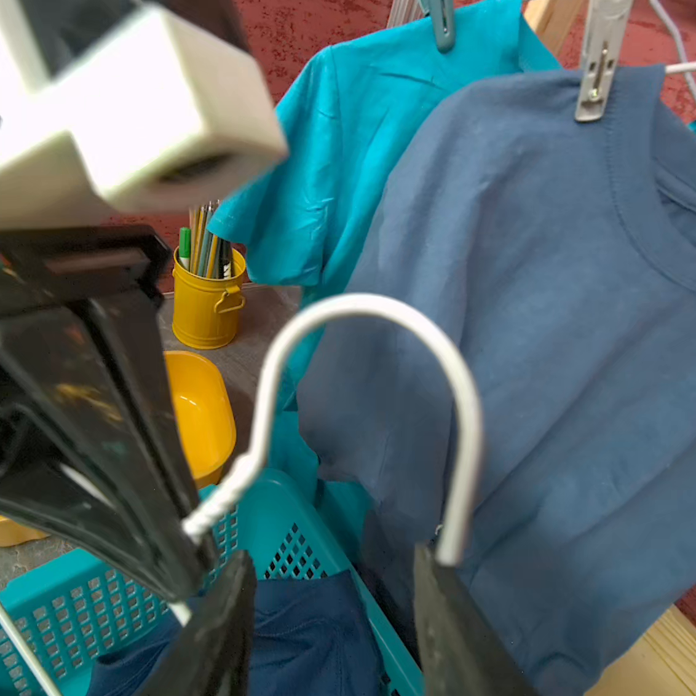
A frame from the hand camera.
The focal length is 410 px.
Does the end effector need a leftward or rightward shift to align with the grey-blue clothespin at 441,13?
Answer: right
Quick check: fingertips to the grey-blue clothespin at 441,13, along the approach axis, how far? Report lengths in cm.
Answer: 26.2 cm
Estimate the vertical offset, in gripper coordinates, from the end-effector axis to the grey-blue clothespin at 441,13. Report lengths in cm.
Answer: up 14.4 cm
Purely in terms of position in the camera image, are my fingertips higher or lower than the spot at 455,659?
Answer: higher
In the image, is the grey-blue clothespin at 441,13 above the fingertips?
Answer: yes
